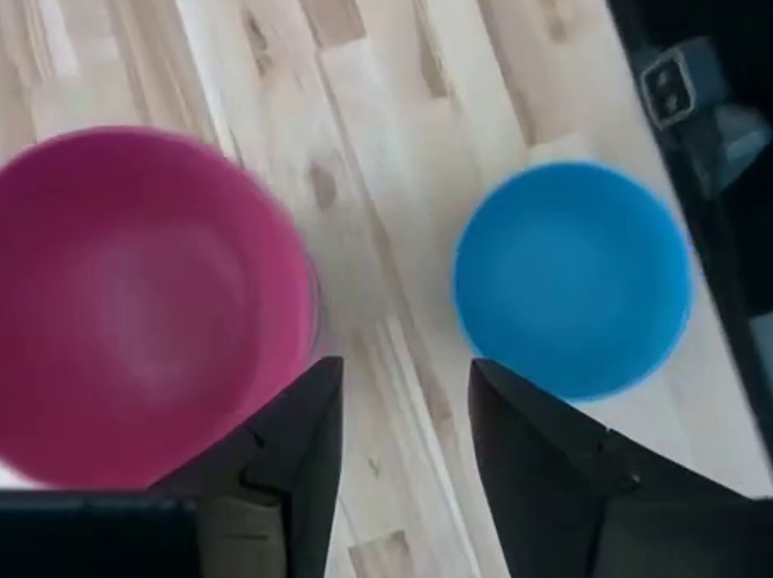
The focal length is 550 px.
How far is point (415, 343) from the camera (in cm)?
41.4
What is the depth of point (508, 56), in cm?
42.4
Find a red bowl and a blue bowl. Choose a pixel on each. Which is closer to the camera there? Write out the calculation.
Red bowl: at (88, 360), depth ≈ 26.8 cm
Blue bowl: at (570, 269), depth ≈ 40.0 cm
Compare the depths: 26.8 < 40.0
Closer to the camera: red bowl
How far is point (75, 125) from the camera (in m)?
0.420
